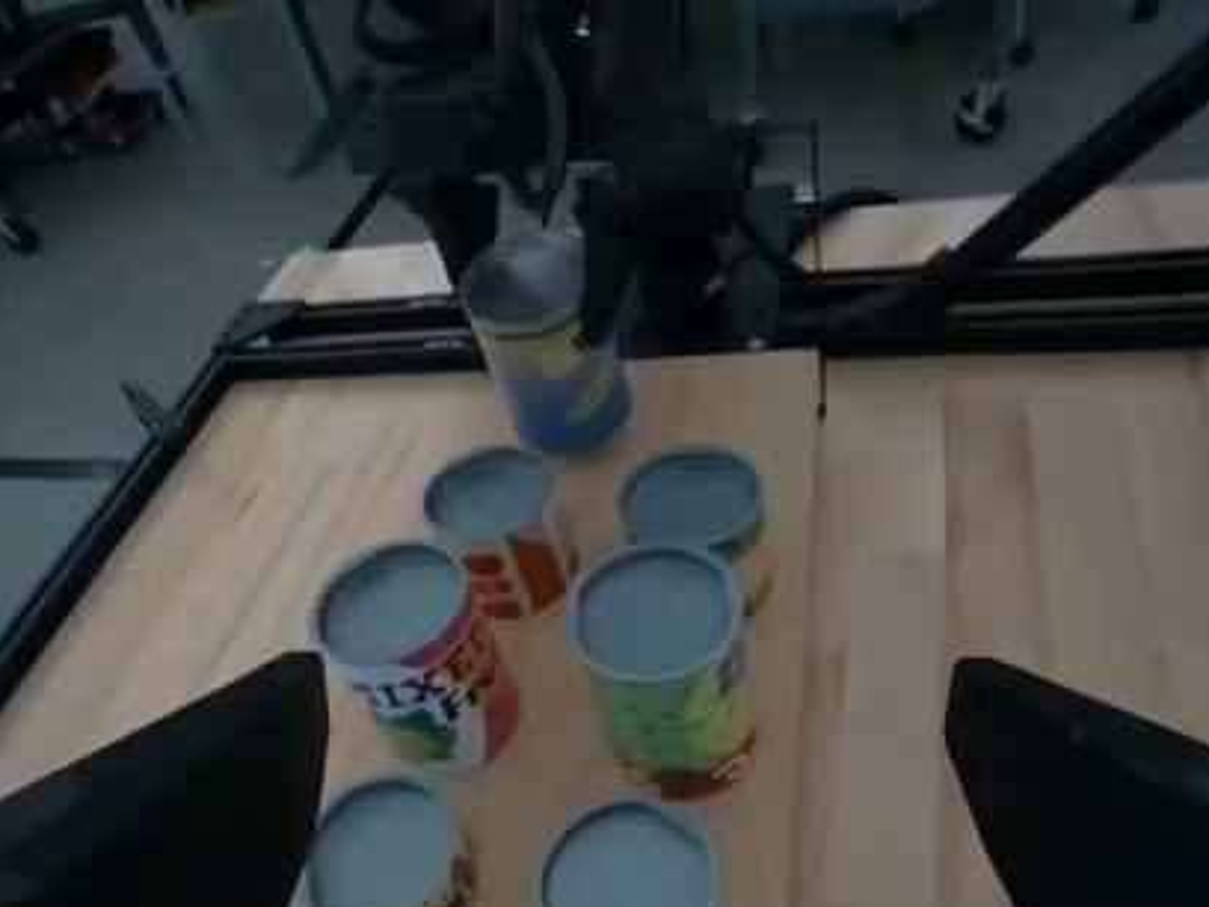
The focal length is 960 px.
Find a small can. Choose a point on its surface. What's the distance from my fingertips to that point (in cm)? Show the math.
Where the fingertips would meet: at (661, 711), depth ≈ 11.0 cm
Small can: at (490, 505), depth ≈ 45.1 cm
Forward = object depth - fingertip depth = 45.1 - 11.0 = 34.1 cm
Right of the fingertips ≈ -4.9 cm
Down from the fingertips ≈ -3.7 cm
Straight-line distance = sqrt(forward^2 + right^2 + down^2) = sqrt(34.1^2 + (-4.9)^2 + (-3.7)^2) = 34.6 cm
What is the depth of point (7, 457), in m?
2.498
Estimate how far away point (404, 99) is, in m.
0.391
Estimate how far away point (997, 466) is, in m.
0.534
